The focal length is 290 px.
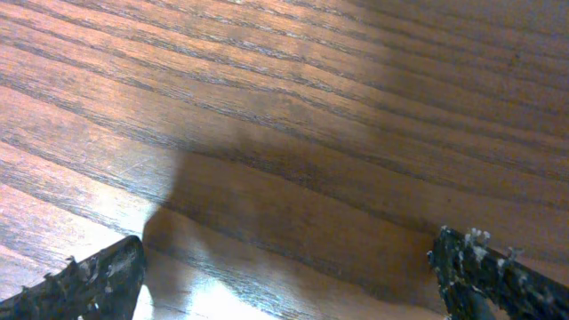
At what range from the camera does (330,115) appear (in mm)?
98

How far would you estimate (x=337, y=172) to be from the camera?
0.098 metres

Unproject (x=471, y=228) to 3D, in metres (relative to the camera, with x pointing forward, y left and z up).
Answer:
(0.098, -0.065, -0.024)

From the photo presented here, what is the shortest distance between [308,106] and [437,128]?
0.146 ft

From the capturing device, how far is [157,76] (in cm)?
9.9

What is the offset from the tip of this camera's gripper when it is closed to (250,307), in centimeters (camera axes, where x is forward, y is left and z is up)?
(0.5, 1.1, -1.7)

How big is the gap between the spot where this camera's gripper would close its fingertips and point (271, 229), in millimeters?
12

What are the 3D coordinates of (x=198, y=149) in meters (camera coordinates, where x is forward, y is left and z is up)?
(0.099, 0.028, 0.003)

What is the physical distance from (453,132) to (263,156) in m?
0.065

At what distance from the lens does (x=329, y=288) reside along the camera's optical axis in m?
0.099

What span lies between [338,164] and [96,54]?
9.1cm

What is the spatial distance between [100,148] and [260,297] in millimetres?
76

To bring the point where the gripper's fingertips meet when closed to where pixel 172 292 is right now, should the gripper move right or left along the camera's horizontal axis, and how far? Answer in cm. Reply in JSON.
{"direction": "left", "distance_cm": 3.8}

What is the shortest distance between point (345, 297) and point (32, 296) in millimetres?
86

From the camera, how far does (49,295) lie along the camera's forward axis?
61 millimetres

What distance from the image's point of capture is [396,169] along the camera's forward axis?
98 mm

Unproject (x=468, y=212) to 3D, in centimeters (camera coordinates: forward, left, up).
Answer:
(9.8, -6.4, -1.9)

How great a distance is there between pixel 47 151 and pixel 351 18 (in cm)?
11.5

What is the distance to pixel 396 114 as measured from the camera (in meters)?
0.098

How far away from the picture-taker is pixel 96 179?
9.9 cm

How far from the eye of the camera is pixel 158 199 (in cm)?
9.9
